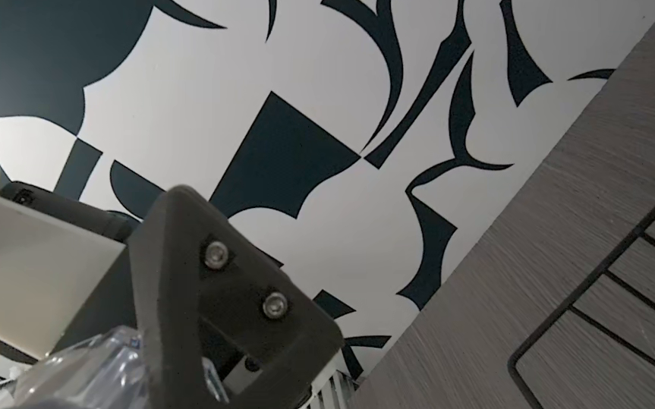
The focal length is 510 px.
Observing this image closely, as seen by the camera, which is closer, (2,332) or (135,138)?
(2,332)

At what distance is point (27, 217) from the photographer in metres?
0.148

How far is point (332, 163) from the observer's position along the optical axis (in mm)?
660

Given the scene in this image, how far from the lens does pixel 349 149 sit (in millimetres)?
659

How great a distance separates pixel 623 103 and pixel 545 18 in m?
0.141

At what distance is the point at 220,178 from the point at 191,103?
90 millimetres

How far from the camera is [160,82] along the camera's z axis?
23.62 inches

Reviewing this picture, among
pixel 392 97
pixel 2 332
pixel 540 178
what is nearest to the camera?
pixel 2 332

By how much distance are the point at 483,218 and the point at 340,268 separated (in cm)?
19.8

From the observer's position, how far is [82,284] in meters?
0.160

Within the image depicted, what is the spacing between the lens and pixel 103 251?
162 millimetres

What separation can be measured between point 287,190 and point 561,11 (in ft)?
1.174

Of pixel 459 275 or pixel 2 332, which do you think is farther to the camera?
pixel 459 275

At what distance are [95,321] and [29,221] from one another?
35 mm

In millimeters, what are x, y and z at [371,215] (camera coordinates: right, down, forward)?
(52, 18, 689)

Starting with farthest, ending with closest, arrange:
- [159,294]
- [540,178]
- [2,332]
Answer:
[540,178]
[2,332]
[159,294]

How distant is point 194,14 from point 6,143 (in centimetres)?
26.5

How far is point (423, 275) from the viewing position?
727 millimetres

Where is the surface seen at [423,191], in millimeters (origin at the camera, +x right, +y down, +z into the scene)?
(117, -9, 690)

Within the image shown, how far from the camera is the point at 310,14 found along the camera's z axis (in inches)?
24.01

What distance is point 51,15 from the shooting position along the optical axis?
1.846ft

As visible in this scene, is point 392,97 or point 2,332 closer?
point 2,332

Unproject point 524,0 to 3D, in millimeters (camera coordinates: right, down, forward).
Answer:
(211, -203, 644)
